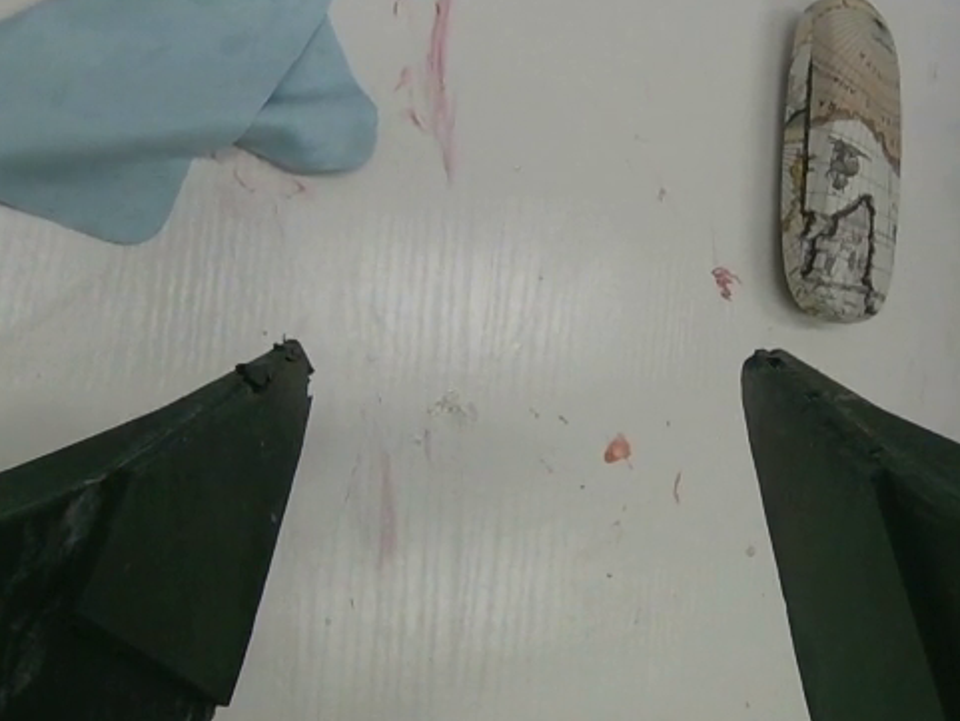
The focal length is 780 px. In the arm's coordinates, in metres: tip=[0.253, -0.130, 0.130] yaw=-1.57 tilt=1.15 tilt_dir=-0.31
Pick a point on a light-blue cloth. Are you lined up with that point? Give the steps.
Light-blue cloth: at (70, 112)
Where the gripper would land if lowered vertically: (330, 385)
Offset right in the picture ~ -0.077 m
Offset up in the picture ~ 0.071 m
Picture right, in the arm's axes = (cos(yaw), sin(yaw)) = (cos(-1.57), sin(-1.57)) = (0.001, -1.000)
Picture up, in the arm's axes = (-sin(yaw), cos(yaw)) = (1.000, 0.001)
Move = offset right * picture right + offset up * picture up = -0.077 * (0.001, -1.000) + 0.071 * (1.000, 0.001) = (0.071, 0.077) m
Target = tip + move = (0.253, -0.130) + (0.071, 0.077) = (0.324, -0.053) m
Distance to move = sqrt(0.071**2 + 0.077**2) = 0.105 m
Lined up (within 0.02 m)? 0.105 >= 0.02, so no
